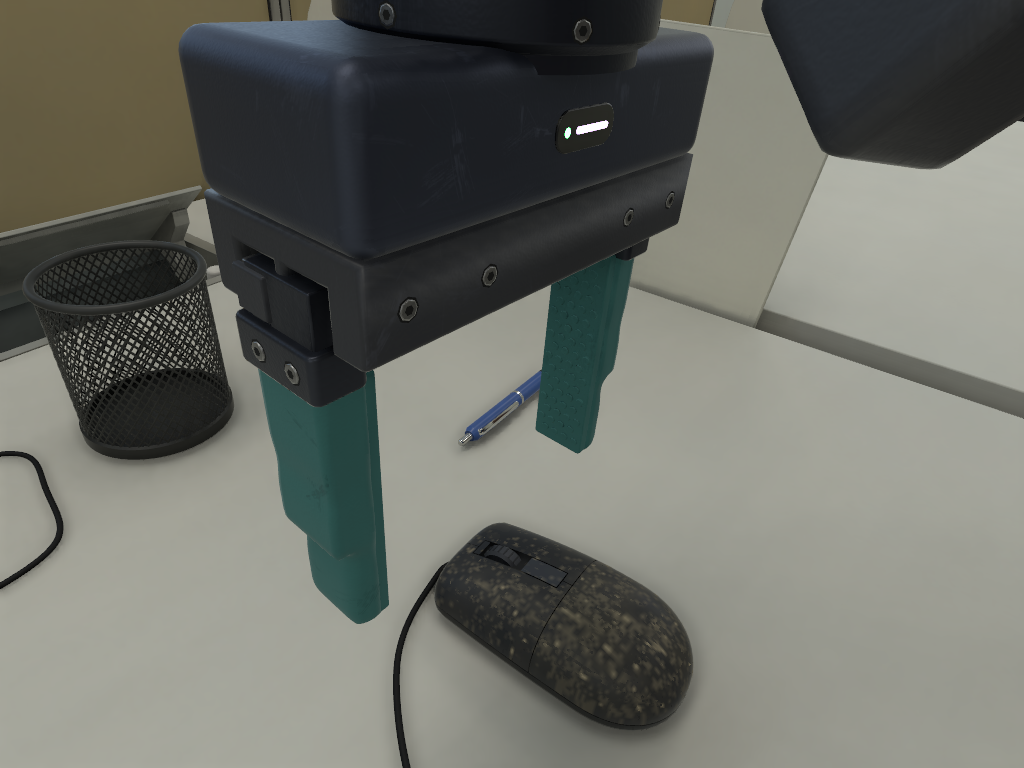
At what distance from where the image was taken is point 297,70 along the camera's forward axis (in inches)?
3.49

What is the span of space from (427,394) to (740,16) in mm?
1682

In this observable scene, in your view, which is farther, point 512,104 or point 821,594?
point 821,594

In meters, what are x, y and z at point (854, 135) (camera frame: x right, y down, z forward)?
(0.037, -0.027, 0.069)

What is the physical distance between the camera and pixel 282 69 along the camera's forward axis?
90 millimetres

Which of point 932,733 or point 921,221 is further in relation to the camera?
point 921,221

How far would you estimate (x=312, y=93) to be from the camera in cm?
8.7

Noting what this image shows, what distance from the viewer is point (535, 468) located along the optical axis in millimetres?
371

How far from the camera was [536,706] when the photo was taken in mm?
255

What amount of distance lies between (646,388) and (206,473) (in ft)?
0.922

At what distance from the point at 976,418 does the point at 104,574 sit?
0.533 m

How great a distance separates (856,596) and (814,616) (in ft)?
0.094

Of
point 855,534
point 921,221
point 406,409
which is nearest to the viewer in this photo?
point 855,534

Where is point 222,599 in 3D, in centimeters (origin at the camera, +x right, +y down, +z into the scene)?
(-12.8, 9.6, 28.5)

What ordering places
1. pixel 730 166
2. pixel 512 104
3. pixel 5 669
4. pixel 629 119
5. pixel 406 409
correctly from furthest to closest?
1. pixel 730 166
2. pixel 406 409
3. pixel 5 669
4. pixel 629 119
5. pixel 512 104

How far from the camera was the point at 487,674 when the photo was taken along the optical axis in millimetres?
265

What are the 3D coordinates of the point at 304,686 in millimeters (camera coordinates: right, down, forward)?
(-82, 120, 255)

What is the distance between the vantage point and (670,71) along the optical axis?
142 mm

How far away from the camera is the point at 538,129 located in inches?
4.53

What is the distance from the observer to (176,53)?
62.5cm

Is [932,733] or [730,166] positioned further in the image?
[730,166]

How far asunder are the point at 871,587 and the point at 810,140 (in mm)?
310

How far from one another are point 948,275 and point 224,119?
0.743 metres
